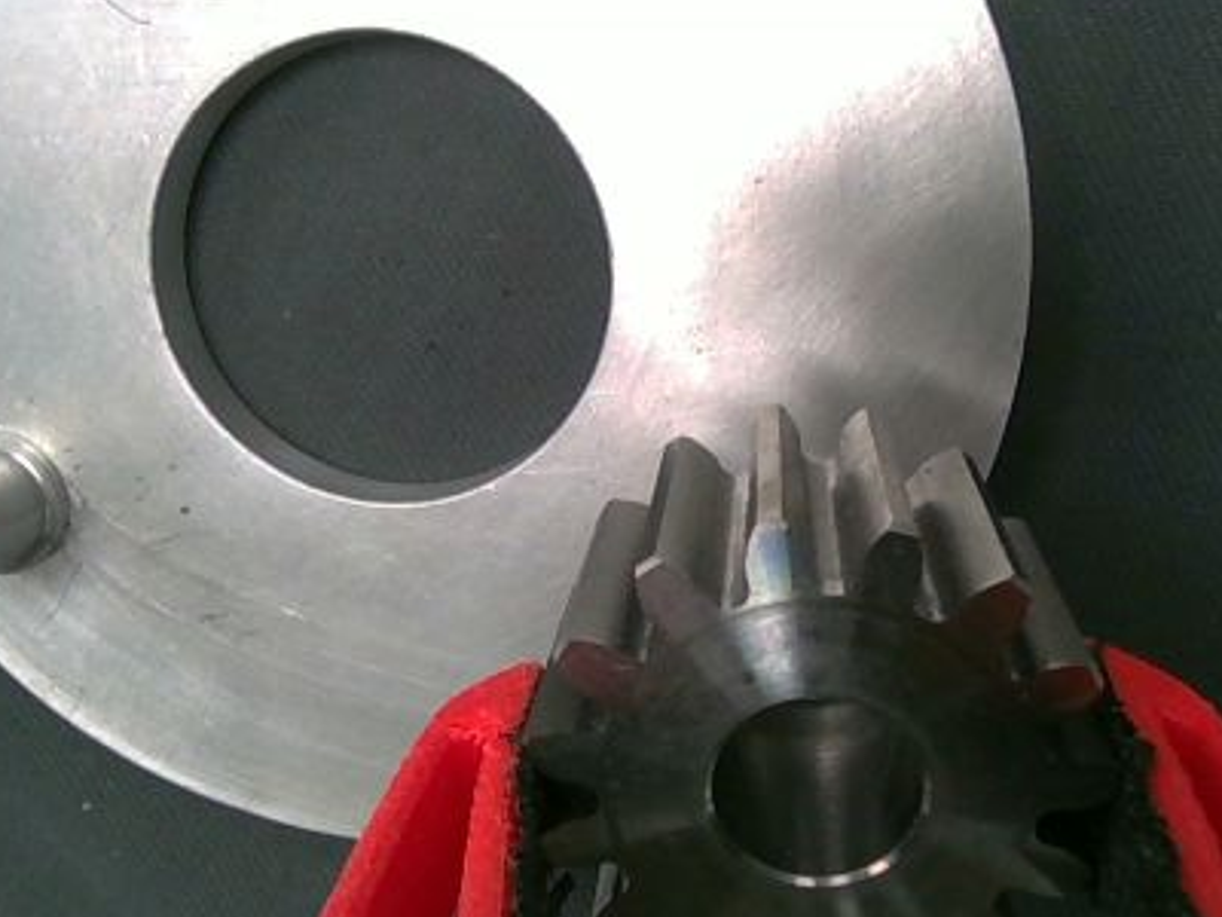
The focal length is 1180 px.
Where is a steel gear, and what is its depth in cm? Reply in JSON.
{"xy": [814, 725], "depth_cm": 8.2}
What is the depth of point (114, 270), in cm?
12.5
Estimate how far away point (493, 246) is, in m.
0.13
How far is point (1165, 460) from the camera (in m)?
0.13
